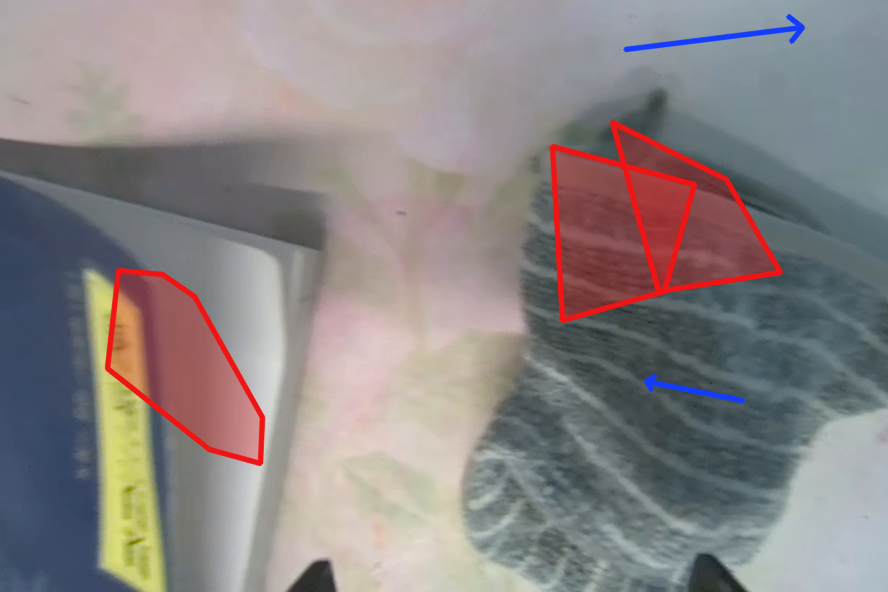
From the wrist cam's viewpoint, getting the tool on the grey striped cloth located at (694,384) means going up.
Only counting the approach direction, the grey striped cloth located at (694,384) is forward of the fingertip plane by 3.9 cm.
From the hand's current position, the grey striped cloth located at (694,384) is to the right.
